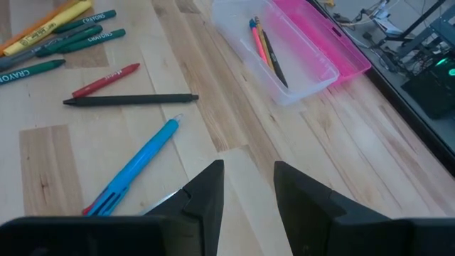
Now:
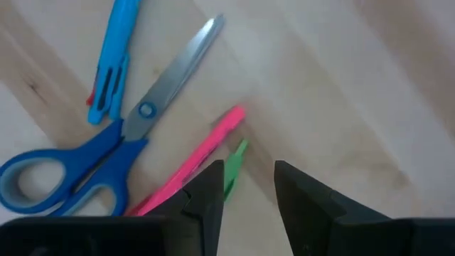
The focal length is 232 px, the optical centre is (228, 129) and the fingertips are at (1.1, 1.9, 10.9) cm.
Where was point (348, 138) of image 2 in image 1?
out of view
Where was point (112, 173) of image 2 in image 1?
out of view
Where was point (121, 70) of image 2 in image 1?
[119, 196]
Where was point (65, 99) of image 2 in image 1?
[62, 203]
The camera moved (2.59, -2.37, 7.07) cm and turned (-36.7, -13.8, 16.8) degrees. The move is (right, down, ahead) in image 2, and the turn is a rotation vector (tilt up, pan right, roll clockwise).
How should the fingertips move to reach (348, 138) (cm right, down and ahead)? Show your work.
Same point in image 1: out of view, so can't triangulate
Depth ≈ 16.0 cm
Right of the camera = (x - centre x) · depth / focal length = (348 - 228) · 16.0 / 232 = 8.3 cm
Down from the camera = (y - centre y) · depth / focal length = (138 - 129) · 16.0 / 232 = 0.6 cm
From the fingertips = (right, down, depth) - fingertips = (8.3, 0.6, 16.0) - (1.1, 1.9, 10.9) = (7.2, -1.3, 5.1) cm
Would the fingertips close on that exact spot? no
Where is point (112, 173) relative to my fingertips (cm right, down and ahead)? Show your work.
Same point in image 1: out of view, so can't triangulate
Depth ≈ 14.7 cm
Right of the camera = (x - centre x) · depth / focal length = (112 - 228) · 14.7 / 232 = -7.3 cm
Down from the camera = (y - centre y) · depth / focal length = (173 - 129) · 14.7 / 232 = 2.8 cm
From the fingertips = (right, down, depth) - fingertips = (-7.3, 2.8, 14.7) - (1.1, 1.9, 10.9) = (-8.4, 0.9, 3.8) cm
Would the fingertips close on that exact spot? no
